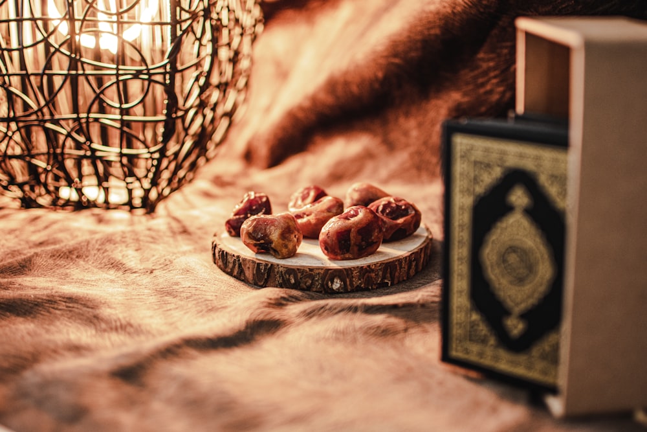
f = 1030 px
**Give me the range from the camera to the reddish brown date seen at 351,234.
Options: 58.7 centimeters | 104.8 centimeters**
58.7 centimeters

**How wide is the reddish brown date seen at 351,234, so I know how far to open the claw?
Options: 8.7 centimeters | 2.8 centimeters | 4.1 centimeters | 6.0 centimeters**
2.8 centimeters

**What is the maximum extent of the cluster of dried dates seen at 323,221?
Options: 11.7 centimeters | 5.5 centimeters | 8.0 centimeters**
11.7 centimeters

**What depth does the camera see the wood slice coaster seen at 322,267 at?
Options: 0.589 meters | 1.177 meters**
0.589 meters

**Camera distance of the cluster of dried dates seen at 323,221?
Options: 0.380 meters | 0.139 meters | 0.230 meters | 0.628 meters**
0.628 meters

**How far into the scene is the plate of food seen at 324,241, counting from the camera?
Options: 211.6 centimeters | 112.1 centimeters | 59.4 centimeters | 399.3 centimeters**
59.4 centimeters

